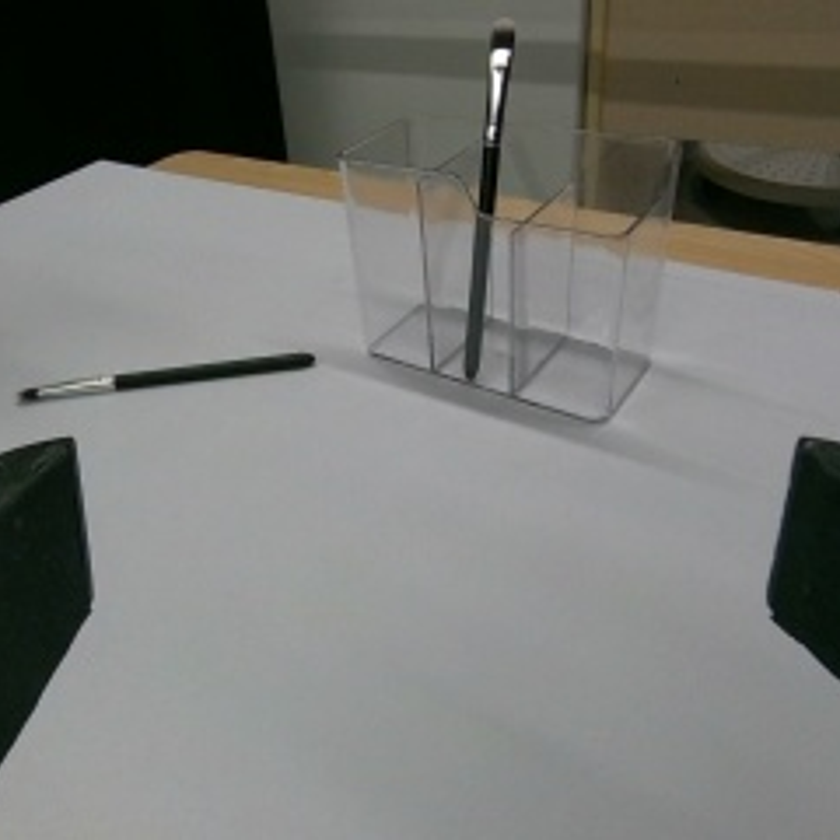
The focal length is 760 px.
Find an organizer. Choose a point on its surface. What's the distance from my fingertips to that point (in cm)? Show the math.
Where the fingertips would meet: pixel (419, 463), depth ~ 11.2 cm
Organizer: pixel (547, 320), depth ~ 30.4 cm
Forward = object depth - fingertip depth = 30.4 - 11.2 = 19.2 cm
Right of the fingertips ~ 6.7 cm
Down from the fingertips ~ -4.6 cm
Total distance = sqrt(forward**2 + right**2 + down**2) = sqrt(19.2**2 + 6.7**2 + (-4.6)**2) = 20.8 cm
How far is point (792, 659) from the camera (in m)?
0.224
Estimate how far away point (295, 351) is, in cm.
39.7
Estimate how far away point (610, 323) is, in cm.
28.9
